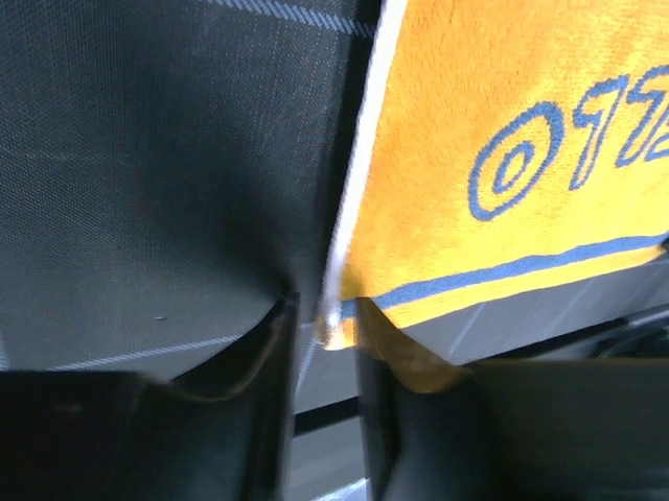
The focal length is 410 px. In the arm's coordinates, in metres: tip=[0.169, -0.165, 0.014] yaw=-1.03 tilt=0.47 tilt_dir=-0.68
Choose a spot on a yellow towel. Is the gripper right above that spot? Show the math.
Yellow towel: at (518, 177)
Where the gripper would land: (326, 302)
Error right in the image ~ 0.082 m
Error up in the image ~ 0.031 m
Image right, in the arm's axes = (cos(yaw), sin(yaw)) = (cos(-1.03), sin(-1.03)) = (0.515, -0.857)
Image up, in the arm's axes = (-sin(yaw), cos(yaw)) = (0.857, 0.515)
Move = error right * image right + error up * image up = 0.082 * (0.515, -0.857) + 0.031 * (0.857, 0.515) = (0.069, -0.054) m
Goal = tip + move = (0.169, -0.165) + (0.069, -0.054) = (0.238, -0.219) m
Distance to move = sqrt(0.069**2 + (-0.054)**2) = 0.088 m
Lined up (within 0.02 m)? 0.088 >= 0.02, so no
